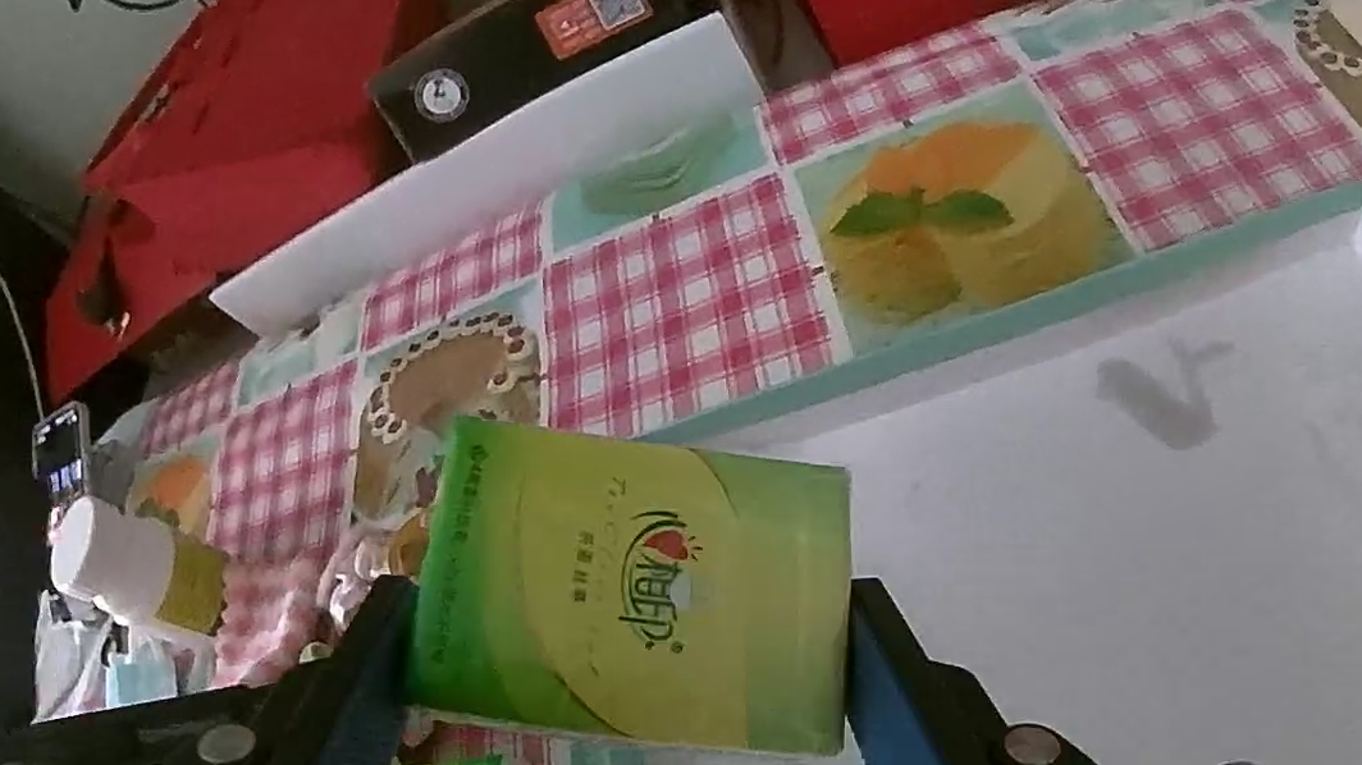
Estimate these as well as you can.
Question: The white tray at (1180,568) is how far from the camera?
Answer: Depth: 17.7 centimeters.

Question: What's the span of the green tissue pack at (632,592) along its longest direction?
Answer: I make the green tissue pack at (632,592) about 6.1 centimeters.

